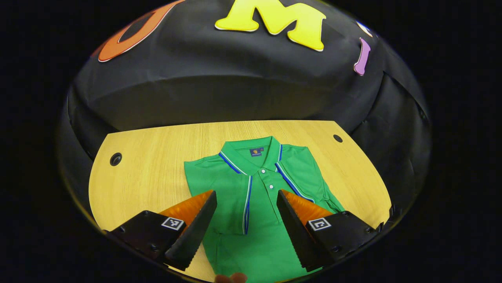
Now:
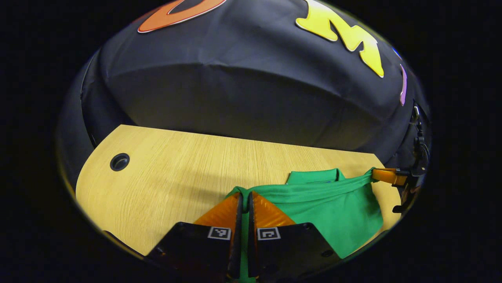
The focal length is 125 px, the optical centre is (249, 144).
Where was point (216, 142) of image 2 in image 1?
[175, 130]
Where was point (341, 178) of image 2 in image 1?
[274, 144]
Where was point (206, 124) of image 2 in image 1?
[166, 119]
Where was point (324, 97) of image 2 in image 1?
[248, 81]
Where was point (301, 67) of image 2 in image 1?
[221, 64]
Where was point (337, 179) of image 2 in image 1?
[269, 145]
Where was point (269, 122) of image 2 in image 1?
[208, 109]
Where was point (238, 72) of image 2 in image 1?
[176, 80]
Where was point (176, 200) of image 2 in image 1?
[154, 171]
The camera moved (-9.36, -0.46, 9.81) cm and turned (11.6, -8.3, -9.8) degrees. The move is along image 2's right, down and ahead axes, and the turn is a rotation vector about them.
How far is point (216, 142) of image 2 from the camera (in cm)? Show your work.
In image 1: (175, 130)
Lens distortion: too large to triangulate
Depth ≈ 25.2 cm
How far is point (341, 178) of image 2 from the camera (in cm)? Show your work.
In image 1: (274, 144)
Lens distortion: too large to triangulate
Depth ≈ 21.5 cm
